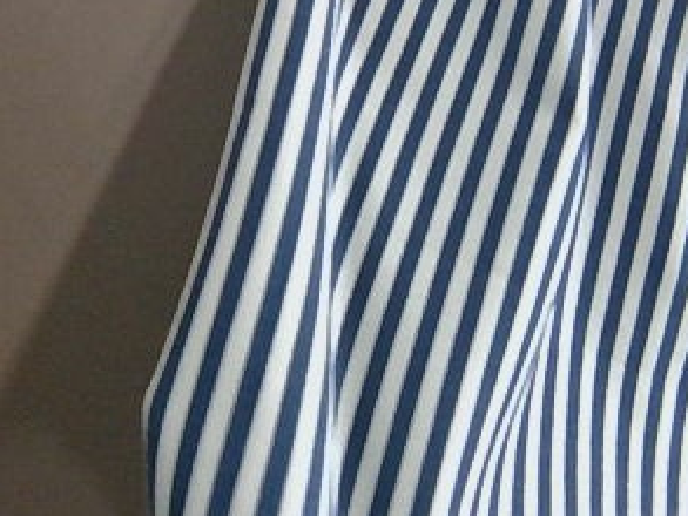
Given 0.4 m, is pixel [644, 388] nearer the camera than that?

Yes

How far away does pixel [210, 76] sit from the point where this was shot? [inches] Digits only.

8.8

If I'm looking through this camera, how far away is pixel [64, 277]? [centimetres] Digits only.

21.8

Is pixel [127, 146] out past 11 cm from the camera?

Yes

